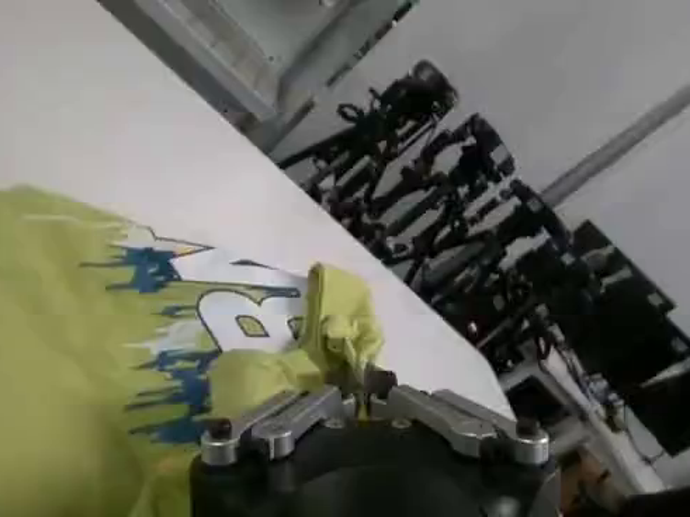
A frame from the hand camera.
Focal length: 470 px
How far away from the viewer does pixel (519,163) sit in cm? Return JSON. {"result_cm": 183.2}
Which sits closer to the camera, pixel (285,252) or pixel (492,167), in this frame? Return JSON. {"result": "pixel (285,252)"}
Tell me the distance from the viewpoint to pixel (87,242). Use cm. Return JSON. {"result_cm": 25.2}
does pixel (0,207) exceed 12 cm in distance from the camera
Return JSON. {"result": true}
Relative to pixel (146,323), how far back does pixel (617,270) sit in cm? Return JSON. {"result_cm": 145.7}
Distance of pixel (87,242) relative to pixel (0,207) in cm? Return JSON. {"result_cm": 4.4}
